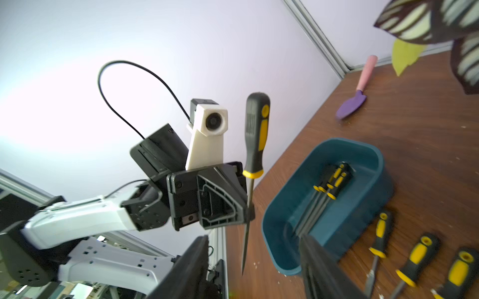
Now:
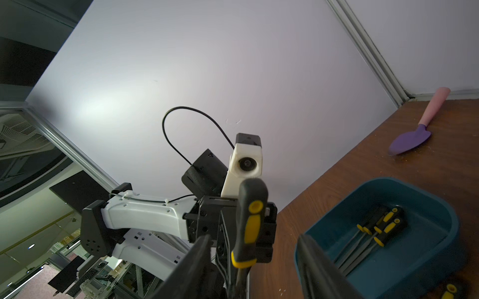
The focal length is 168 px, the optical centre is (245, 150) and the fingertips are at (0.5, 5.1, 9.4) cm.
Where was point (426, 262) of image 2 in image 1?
[362, 199]
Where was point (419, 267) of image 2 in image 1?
[358, 205]
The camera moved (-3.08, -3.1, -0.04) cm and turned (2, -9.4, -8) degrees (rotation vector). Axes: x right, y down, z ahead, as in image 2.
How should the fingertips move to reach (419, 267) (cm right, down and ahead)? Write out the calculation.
In image 1: (358, 205)
Lens distortion: small, but non-square pixels can throw off triangulation
Depth by eye: about 20.9 cm
Right of the camera: about 21.8 cm
Down from the camera: about 13.7 cm
Offset = (right, down, depth) - fingertips = (21.8, 13.7, 20.9) - (0.5, 5.1, 9.4) = (21.3, 8.6, 11.5) cm
Would the fingertips close on that exact spot? no
